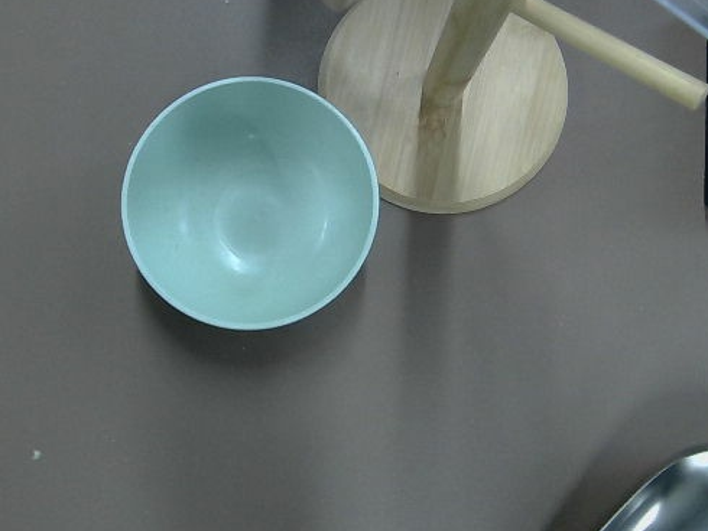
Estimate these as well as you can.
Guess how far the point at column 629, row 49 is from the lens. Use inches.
I'd say 9.8 inches.
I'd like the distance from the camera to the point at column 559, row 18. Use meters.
0.263 meters.
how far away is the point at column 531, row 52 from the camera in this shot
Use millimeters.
It's roughly 406 millimeters from the lens.
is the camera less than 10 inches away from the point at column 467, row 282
nope
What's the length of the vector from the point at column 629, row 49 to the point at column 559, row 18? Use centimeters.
About 3.0 centimeters, straight-line.
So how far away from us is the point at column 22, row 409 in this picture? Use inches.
15.1 inches or so.
